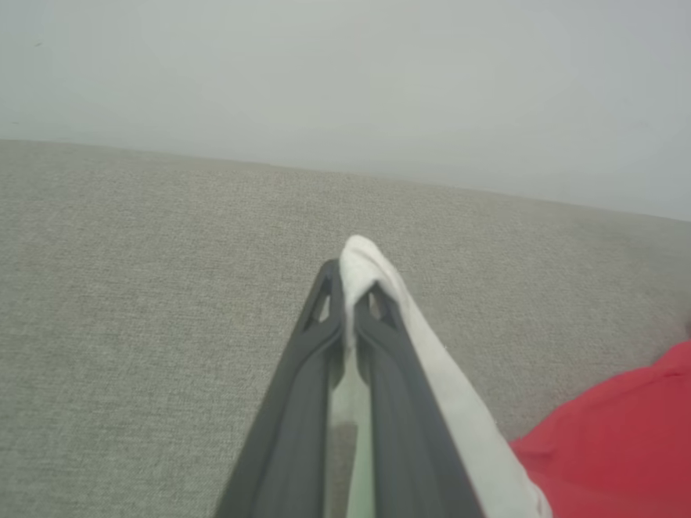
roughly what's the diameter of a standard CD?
About 12 cm
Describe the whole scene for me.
A dark two-fingered gripper is holding a piece of white fabric over a grey textured surface. Some red cloth-like material sits at the lower right. A plain pale area runs across the top.
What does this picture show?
It shows a dark gripper pinching white cloth above a grey surface, with something red off to the side.
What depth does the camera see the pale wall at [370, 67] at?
49.3 cm
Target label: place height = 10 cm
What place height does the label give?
The label gives a place height of 10 cm.
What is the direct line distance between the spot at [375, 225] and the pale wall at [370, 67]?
28.3 cm
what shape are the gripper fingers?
They're long and straight, narrowing toward the tips.
